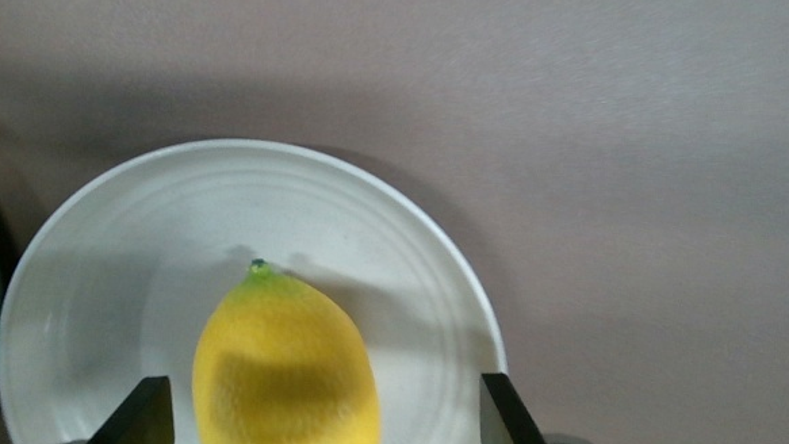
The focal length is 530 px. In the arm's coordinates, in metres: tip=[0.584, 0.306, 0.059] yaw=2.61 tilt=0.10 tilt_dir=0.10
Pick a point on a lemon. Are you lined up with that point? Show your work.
Lemon: at (286, 400)
Going straight down, the gripper lands at: (327, 382)
Error right in the image ≈ -0.011 m
Error up in the image ≈ -0.001 m
Image right, in the arm's axes = (cos(yaw), sin(yaw)) = (cos(2.61), sin(2.61)) = (-0.862, 0.507)
Image up, in the arm's axes = (-sin(yaw), cos(yaw)) = (-0.507, -0.862)
Move = error right × image right + error up × image up = -0.011 × (-0.862, 0.507) + (-0.001) × (-0.507, -0.862) = (0.010, -0.005) m
Goal = tip + move = (0.584, 0.306) + (0.010, -0.005) = (0.594, 0.301) m
Distance to move = √(0.010² + (-0.005)²) = 0.011 m
Lined up (within 0.02 m)? 0.011 < 0.02, so yes
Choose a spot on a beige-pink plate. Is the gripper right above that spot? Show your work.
Beige-pink plate: at (386, 230)
Going straight down, the gripper lands at: (327, 382)
Error right in the image ≈ 0.018 m
Error up in the image ≈ 0.038 m
Image right, in the arm's axes = (cos(yaw), sin(yaw)) = (cos(2.61), sin(2.61)) = (-0.862, 0.507)
Image up, in the arm's axes = (-sin(yaw), cos(yaw)) = (-0.507, -0.862)
Move = error right × image right + error up × image up = 0.018 × (-0.862, 0.507) + 0.038 × (-0.507, -0.862) = (-0.035, -0.024) m
Goal = tip + move = (0.584, 0.306) + (-0.035, -0.024) = (0.549, 0.282) m
Distance to move = √((-0.035)² + (-0.024)²) = 0.042 m
Lined up (within 0.02 m)? 0.042 ≥ 0.02, so no
